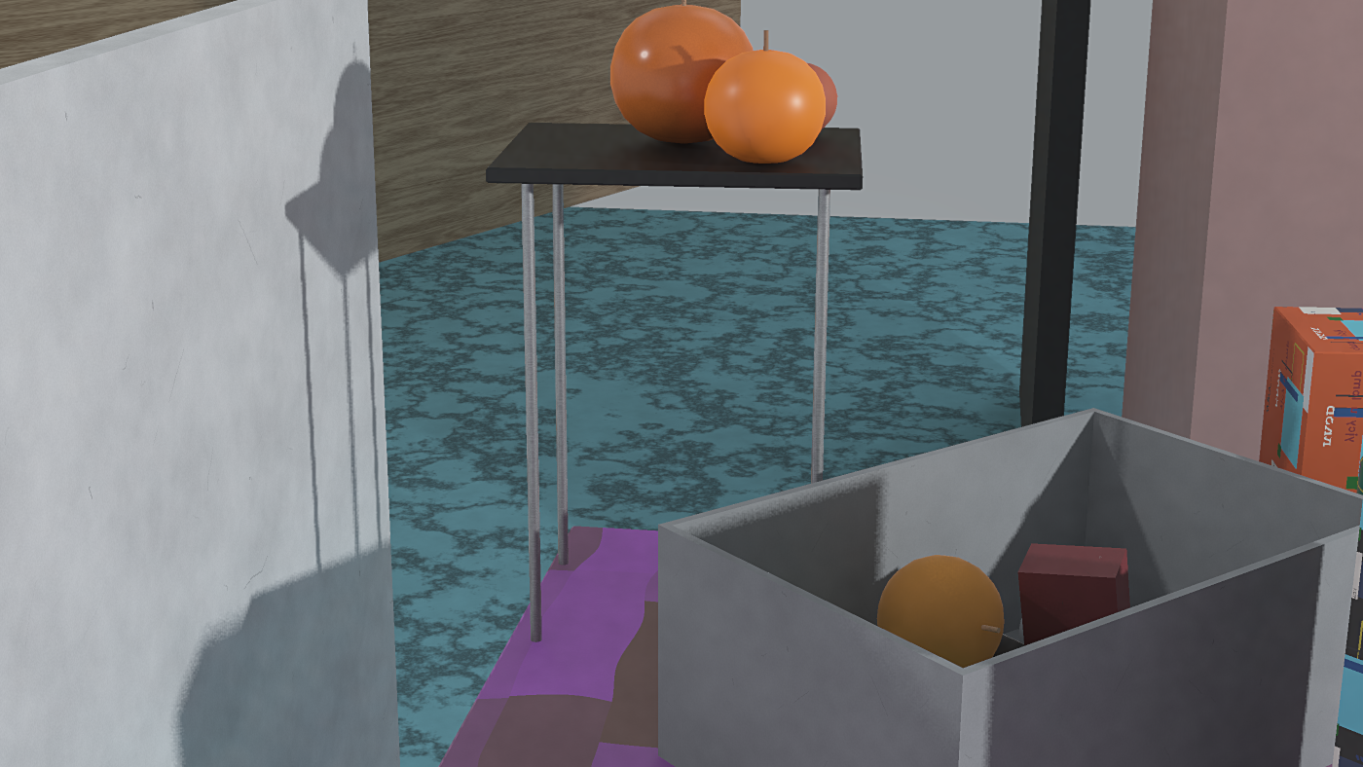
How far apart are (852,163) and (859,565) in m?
0.205

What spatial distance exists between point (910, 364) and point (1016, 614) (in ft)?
10.013

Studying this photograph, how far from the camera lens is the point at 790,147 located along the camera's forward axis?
3.196 ft

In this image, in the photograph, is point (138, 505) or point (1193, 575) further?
point (1193, 575)

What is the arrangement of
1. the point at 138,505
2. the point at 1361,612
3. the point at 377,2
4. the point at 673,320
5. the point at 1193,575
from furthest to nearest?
1. the point at 377,2
2. the point at 673,320
3. the point at 1193,575
4. the point at 138,505
5. the point at 1361,612

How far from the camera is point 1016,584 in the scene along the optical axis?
1.071 metres

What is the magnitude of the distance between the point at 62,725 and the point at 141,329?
0.177m

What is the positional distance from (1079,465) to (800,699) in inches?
11.94

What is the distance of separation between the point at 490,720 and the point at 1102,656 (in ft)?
1.067

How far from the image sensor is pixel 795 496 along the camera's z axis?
95.3 centimetres

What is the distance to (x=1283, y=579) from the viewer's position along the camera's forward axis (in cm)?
87.6

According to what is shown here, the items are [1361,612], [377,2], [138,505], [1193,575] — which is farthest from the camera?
[377,2]

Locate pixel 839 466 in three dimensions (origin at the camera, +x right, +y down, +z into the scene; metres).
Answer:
(0.284, 0.149, 3.495)

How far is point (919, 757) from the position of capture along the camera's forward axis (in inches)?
30.98

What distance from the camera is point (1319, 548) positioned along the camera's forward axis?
2.914ft

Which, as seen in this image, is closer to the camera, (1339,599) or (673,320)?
(1339,599)

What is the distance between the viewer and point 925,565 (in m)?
0.933

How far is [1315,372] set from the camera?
3.390ft

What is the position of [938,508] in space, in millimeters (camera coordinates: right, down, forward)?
(134, 65, 1017)

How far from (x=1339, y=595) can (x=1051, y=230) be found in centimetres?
222.6

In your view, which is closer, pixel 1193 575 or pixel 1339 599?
pixel 1339 599

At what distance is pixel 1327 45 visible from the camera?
1.883m

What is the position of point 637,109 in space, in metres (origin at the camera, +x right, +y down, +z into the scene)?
(-0.023, -0.144, 1.023)
